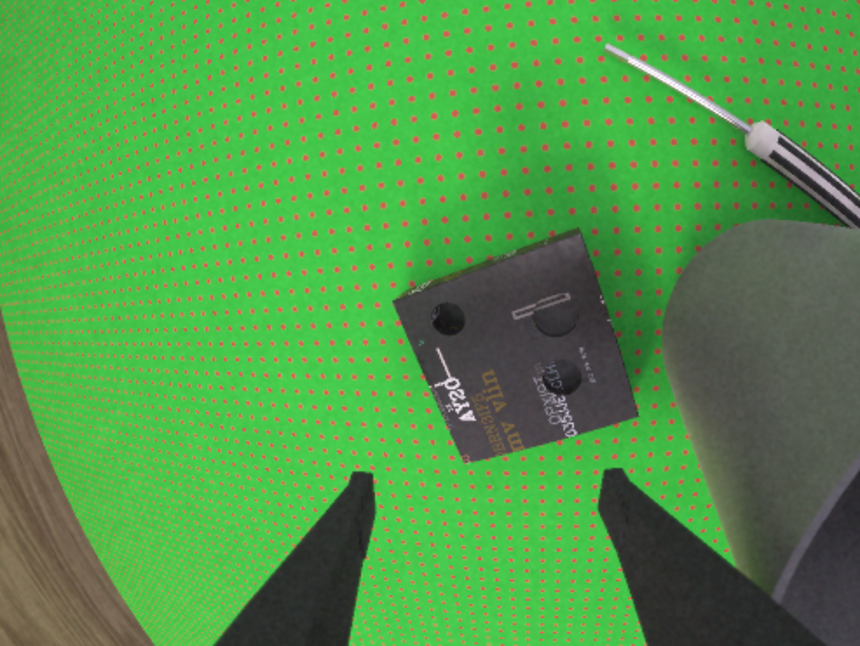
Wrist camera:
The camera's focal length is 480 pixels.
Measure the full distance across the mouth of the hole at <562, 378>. 1.5 centimeters
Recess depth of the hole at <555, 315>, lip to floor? 0.3 centimeters
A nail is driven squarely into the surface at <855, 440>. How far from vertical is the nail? 89 degrees
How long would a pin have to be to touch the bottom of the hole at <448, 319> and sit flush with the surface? 1.2 centimeters
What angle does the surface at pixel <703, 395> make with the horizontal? 89 degrees
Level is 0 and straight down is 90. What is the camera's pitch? 67 degrees
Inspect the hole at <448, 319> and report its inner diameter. 1.3 centimeters
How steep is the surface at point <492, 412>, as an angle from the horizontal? 0 degrees
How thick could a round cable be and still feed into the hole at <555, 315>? 1.7 centimeters
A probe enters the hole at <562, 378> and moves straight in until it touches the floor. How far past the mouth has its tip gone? 0.7 centimeters
